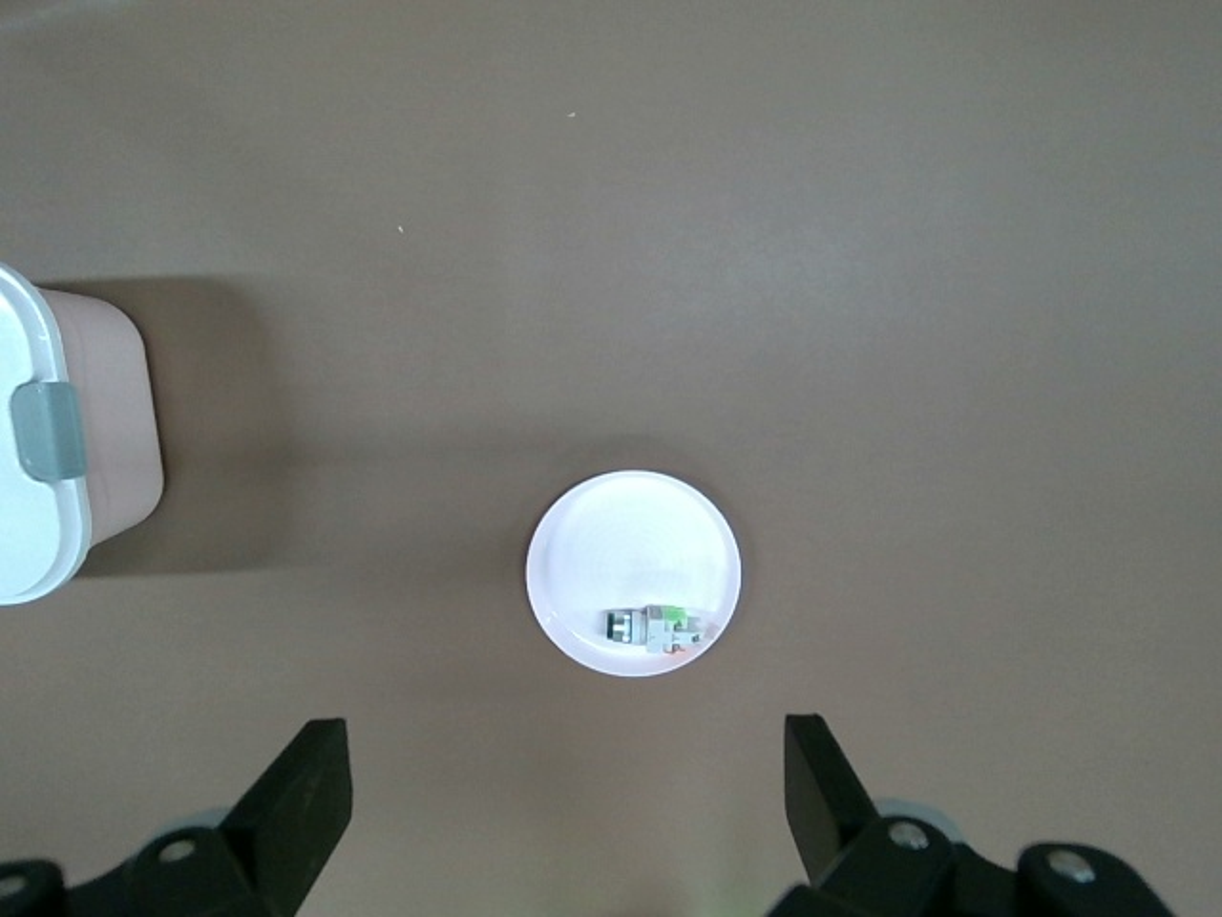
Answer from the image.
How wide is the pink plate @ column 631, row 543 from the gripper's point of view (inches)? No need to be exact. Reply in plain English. From the image, the width of the pink plate @ column 631, row 543 is estimated at 7 inches.
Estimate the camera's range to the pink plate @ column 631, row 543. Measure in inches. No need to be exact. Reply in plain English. The distance between the lens and the pink plate @ column 631, row 543 is 25 inches.
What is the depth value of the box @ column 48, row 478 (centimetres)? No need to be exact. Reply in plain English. The distance from the camera to the box @ column 48, row 478 is 48 centimetres.
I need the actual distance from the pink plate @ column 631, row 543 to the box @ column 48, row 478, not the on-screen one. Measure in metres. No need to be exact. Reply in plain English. In the real scene, the pink plate @ column 631, row 543 and the box @ column 48, row 478 are separated by 0.42 metres, point to point.
